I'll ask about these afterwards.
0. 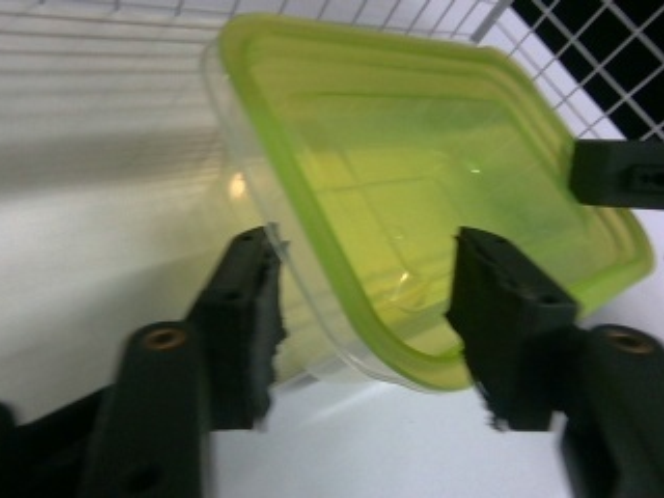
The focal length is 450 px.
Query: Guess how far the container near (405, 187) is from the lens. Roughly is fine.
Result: About 7 in.
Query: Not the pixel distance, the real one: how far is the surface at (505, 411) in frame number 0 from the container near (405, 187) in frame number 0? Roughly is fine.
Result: About 5 in.
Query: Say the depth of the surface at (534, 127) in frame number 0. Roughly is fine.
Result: About 8 in.
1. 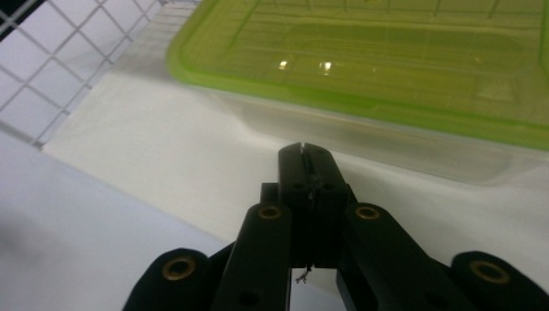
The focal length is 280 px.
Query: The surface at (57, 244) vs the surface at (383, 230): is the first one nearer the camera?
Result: No.
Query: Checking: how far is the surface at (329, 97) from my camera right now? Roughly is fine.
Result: About 3 in.
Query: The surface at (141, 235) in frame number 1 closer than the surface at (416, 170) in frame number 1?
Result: No.
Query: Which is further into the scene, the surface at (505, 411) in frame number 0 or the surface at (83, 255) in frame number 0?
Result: The surface at (83, 255) in frame number 0.
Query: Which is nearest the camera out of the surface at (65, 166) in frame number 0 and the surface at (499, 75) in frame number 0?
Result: The surface at (65, 166) in frame number 0.
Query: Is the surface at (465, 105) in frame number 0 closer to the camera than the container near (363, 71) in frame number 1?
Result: No.
